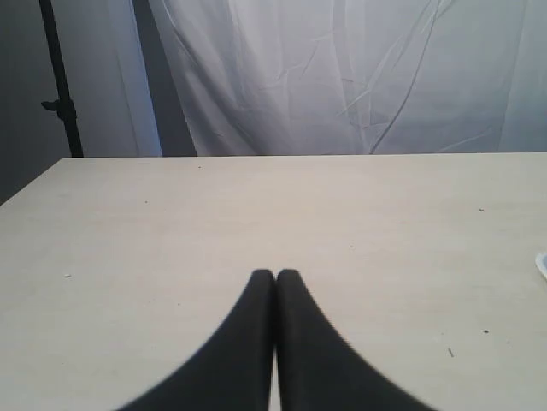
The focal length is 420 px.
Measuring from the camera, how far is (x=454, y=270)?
420 millimetres

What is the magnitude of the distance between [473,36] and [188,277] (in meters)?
0.606

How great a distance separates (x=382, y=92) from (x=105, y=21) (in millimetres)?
513

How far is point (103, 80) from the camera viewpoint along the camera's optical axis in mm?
817

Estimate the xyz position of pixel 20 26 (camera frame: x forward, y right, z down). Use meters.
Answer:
(0.793, -0.470, -0.296)

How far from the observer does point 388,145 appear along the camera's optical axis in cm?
80.1

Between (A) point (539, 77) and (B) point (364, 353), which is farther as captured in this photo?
(A) point (539, 77)

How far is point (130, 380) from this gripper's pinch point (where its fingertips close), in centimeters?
25.9

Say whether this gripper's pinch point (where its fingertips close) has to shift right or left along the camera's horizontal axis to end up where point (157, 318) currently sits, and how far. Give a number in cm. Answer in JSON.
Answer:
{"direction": "left", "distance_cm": 10.4}

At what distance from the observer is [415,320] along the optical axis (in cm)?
36.4

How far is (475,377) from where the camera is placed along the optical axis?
314mm

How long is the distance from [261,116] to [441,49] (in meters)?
0.333

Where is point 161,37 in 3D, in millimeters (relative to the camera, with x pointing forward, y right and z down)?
(782, -206, -274)

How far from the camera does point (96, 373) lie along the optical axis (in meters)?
0.330

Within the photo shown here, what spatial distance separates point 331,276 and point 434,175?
0.894ft

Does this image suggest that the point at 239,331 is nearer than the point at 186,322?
Yes

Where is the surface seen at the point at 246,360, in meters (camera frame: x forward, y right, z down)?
(0.072, -0.004, 0.030)

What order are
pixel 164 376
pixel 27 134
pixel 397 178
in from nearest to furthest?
1. pixel 164 376
2. pixel 397 178
3. pixel 27 134

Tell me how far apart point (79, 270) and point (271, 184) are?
0.880 feet

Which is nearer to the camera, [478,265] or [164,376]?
[164,376]

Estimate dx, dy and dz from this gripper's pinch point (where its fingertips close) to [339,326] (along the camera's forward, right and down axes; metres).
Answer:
(0.241, 0.056, 0.088)

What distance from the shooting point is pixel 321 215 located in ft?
1.704

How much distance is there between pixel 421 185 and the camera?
0.578 m

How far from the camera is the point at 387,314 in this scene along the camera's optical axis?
1.218 ft

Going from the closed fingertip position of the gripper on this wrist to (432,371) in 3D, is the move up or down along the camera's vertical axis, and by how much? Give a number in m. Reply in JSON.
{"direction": "down", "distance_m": 0.107}

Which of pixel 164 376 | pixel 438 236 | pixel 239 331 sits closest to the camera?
pixel 239 331

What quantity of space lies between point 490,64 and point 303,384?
0.788 meters
